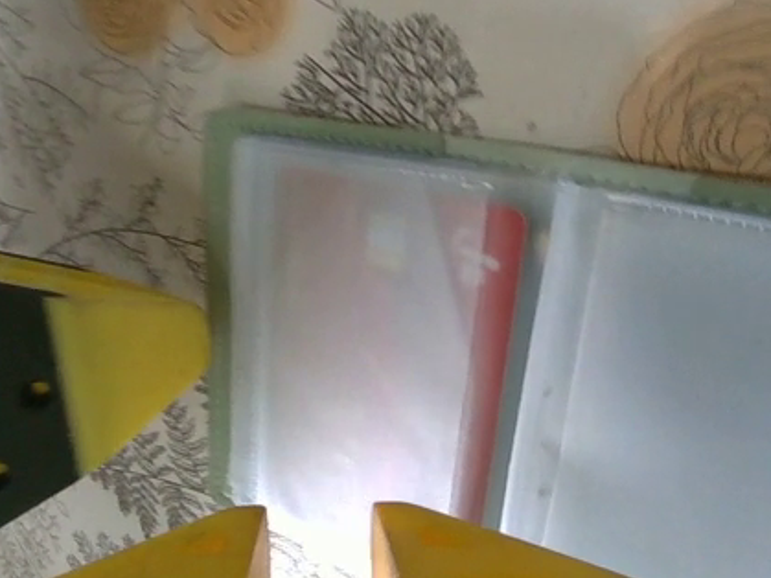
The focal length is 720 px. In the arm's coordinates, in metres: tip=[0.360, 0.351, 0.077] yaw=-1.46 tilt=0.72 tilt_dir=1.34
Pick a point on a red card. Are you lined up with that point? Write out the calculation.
Red card: at (499, 358)
Spot straight below the gripper: (496, 409)
Gap right in the picture ≈ 0.000 m
Gap up in the picture ≈ 0.010 m
Picture right, in the arm's axes = (cos(yaw), sin(yaw)) = (cos(-1.46), sin(-1.46)) = (0.111, -0.994)
Picture up, in the arm's axes = (-sin(yaw), cos(yaw)) = (0.994, 0.111)
Move = gap right × picture right + gap up × picture up = 0.000 × (0.111, -0.994) + 0.010 × (0.994, 0.111) = (0.010, 0.001) m
Target = tip + move = (0.360, 0.351) + (0.010, 0.001) = (0.370, 0.352) m
Length of the move = √(0.010² + 0.001²) = 0.010 m
Lined up (within 0.02 m)? 0.010 < 0.02, so yes
